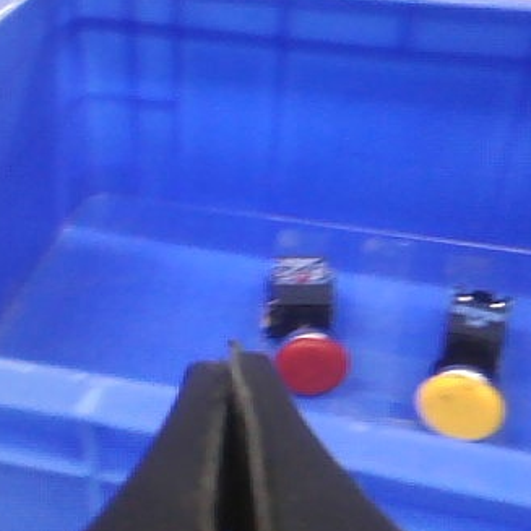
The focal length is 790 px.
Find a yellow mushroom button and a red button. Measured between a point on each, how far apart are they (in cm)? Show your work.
Yellow mushroom button: at (458, 403), depth: about 35.7 cm
Red button: at (310, 362), depth: about 38.1 cm
Gap across the image: about 6.4 cm
Depth gap = 38.1 - 35.7 = 2.4 cm
Distance = sqrt(gap across the image^2 + depth gap^2) = sqrt(6.4^2 + 2.4^2) = 6.8 cm
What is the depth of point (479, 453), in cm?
18.3
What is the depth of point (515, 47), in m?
0.411
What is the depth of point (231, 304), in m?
0.445
